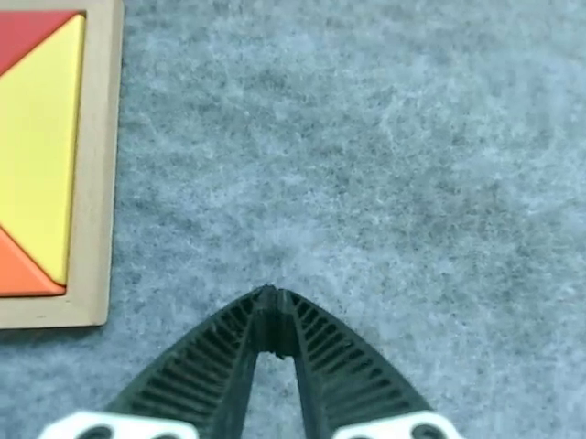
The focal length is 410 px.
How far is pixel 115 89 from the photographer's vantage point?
148 mm

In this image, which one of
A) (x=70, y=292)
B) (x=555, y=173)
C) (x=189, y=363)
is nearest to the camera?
(x=189, y=363)

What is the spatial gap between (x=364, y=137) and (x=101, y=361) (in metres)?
0.118

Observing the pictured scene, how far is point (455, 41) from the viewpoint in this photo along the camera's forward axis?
16.2 cm

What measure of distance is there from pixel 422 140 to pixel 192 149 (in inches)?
3.32

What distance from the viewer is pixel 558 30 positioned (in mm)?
165

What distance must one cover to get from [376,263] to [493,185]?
0.052 meters

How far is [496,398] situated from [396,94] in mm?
111

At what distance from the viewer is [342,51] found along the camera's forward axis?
0.160 meters

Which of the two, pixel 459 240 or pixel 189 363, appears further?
pixel 459 240

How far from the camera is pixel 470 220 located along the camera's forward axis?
0.147 meters

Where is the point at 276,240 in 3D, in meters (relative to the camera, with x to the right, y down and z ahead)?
(-0.010, 0.007, 0.144)

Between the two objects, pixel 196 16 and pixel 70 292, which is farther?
pixel 196 16

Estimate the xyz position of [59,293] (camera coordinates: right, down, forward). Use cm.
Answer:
(-7.7, 2.3, 13.0)

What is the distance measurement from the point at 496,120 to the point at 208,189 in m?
0.110

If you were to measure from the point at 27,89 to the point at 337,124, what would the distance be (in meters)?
0.108

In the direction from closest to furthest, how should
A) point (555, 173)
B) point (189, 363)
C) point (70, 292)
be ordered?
point (189, 363) < point (70, 292) < point (555, 173)

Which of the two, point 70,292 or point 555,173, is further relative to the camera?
point 555,173

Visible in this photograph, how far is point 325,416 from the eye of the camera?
0.258 feet

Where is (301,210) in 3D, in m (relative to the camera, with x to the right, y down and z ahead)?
(-0.001, -0.003, 0.146)

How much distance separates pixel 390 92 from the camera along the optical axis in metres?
0.157

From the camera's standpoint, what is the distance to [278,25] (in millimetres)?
162

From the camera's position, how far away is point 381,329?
0.138 metres
